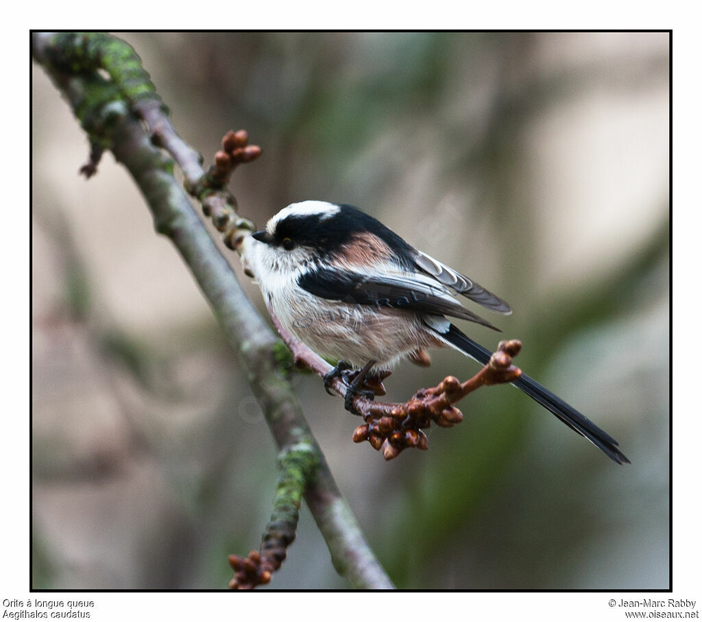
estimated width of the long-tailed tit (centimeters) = 5
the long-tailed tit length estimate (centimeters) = 13
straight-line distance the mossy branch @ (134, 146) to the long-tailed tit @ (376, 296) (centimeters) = 11
